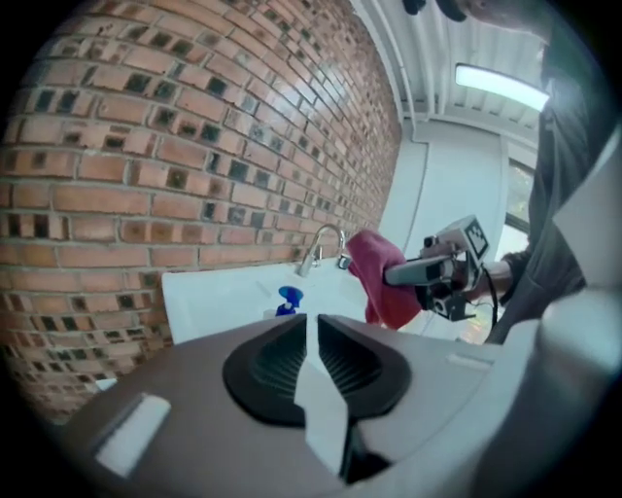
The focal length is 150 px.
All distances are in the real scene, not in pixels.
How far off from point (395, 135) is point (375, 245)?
6.052ft

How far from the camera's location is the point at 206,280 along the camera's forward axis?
1.155 feet

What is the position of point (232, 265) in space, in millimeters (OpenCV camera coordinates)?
(-250, 64, 430)

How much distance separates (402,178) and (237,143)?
191.1 centimetres

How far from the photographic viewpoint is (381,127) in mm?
949

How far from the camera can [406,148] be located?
4.988ft

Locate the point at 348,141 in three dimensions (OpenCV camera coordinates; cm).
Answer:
(19.3, -54.7, 67.3)

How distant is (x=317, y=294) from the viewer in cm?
58.8

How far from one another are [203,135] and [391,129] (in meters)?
1.639

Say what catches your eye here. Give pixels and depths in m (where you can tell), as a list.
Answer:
- dispenser (289, 301)
- cloth (377, 277): 0.171 m

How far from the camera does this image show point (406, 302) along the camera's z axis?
168mm

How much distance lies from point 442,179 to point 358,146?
54.15 inches

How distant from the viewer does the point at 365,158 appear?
0.883 metres

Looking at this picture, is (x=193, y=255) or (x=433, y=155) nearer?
(x=193, y=255)

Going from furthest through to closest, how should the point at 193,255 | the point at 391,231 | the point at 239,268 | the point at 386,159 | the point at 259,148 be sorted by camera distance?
the point at 391,231 > the point at 386,159 > the point at 239,268 > the point at 259,148 > the point at 193,255

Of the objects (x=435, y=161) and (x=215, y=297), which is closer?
(x=215, y=297)

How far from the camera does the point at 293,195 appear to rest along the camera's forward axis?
1.741 feet

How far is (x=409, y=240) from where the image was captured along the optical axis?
4.958 feet
